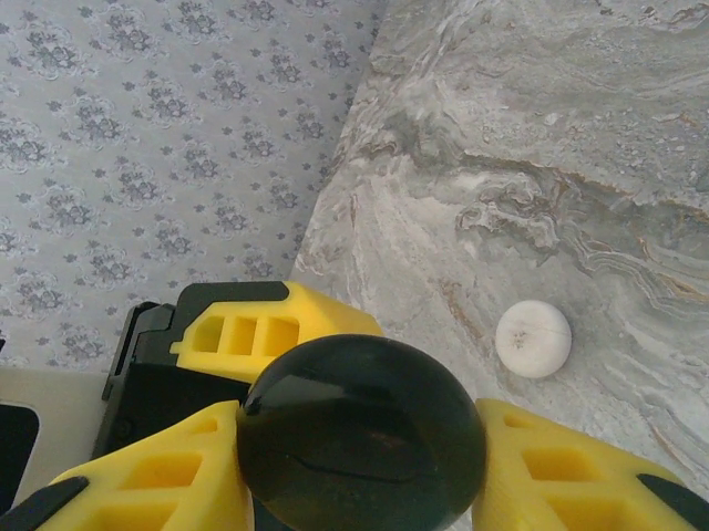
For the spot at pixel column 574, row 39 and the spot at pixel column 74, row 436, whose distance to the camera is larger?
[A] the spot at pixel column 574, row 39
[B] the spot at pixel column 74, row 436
A
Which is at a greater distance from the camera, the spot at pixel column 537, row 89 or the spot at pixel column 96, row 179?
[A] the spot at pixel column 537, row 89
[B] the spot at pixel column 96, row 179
B
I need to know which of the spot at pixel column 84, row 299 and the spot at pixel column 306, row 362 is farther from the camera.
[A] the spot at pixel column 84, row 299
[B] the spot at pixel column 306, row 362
A
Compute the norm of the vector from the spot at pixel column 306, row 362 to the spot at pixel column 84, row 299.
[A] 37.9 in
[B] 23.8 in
B
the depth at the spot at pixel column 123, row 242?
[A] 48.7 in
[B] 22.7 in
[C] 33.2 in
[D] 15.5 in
B
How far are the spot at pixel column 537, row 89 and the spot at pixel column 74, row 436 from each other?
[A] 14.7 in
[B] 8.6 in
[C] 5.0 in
A
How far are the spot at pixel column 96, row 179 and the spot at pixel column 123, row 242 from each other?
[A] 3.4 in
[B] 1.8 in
A
